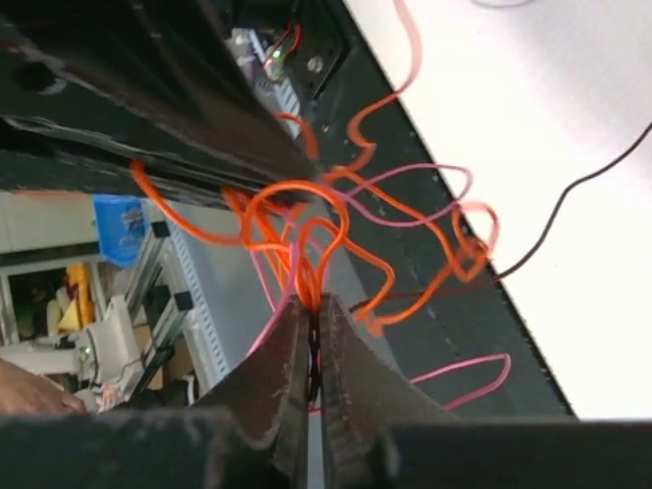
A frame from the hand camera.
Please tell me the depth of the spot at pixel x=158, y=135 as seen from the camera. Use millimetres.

Close to 140 mm.

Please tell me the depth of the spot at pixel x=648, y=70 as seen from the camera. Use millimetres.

Close to 287 mm.

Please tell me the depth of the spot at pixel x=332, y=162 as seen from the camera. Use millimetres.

Close to 513 mm.

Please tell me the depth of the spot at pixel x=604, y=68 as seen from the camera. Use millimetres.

Close to 306 mm.

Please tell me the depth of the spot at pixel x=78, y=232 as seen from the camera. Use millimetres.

Close to 2707 mm.

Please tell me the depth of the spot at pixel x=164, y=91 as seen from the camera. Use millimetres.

Close to 148 mm.

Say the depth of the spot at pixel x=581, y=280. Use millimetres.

Estimated at 333 mm.

